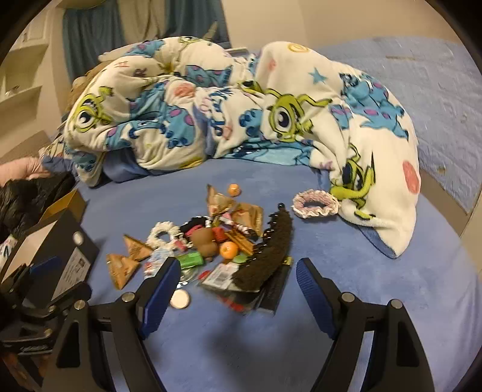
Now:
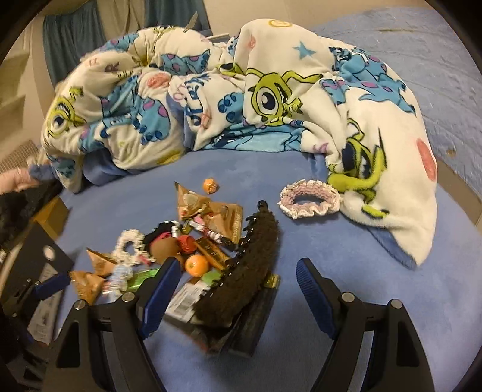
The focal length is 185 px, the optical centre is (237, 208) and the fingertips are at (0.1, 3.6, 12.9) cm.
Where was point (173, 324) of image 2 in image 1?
[213, 292]
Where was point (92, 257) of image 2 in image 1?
[128, 243]
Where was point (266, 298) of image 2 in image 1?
[284, 272]
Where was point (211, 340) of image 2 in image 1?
[245, 301]
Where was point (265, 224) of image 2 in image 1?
[283, 221]
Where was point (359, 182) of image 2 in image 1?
[353, 193]
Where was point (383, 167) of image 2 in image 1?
[372, 182]
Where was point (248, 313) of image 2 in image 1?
[271, 282]
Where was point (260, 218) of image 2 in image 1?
[280, 215]
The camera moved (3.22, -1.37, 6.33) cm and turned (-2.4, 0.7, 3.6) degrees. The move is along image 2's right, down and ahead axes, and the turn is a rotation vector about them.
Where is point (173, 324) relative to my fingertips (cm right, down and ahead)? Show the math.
In image 1: (213, 292)
Lens distortion: too large to triangulate
Estimated depth ~ 13.7 cm
Right of the camera ~ -5.9 cm
Down from the camera ~ 10.6 cm
From the fingertips = (right, down, depth) - fingertips = (-5.9, 10.6, 13.7) - (0.1, 3.6, 12.9) = (-6.0, 7.0, 0.8) cm
Between the fingers? no
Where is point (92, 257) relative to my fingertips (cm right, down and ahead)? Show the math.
In image 1: (128, 243)
Lens distortion: too large to triangulate
Estimated depth ~ 19.9 cm
Right of the camera ~ -20.9 cm
Down from the camera ~ 7.1 cm
From the fingertips = (right, down, depth) - fingertips = (-20.9, 7.1, 19.9) - (0.1, 3.6, 12.9) = (-21.0, 3.5, 7.0) cm
Between the fingers? no
